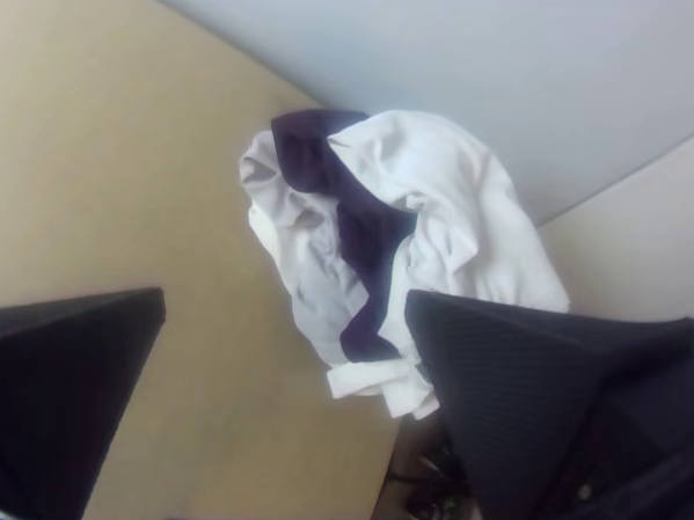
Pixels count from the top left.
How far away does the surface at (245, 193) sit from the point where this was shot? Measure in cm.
Maybe 43.7 cm.
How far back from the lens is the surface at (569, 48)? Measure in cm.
That's 47.2 cm.
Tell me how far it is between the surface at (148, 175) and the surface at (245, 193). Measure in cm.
11.2 cm or so.
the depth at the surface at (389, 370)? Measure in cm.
Approximately 35.2 cm.
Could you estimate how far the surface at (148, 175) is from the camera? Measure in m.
0.374 m.
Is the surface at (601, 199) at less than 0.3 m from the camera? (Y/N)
N
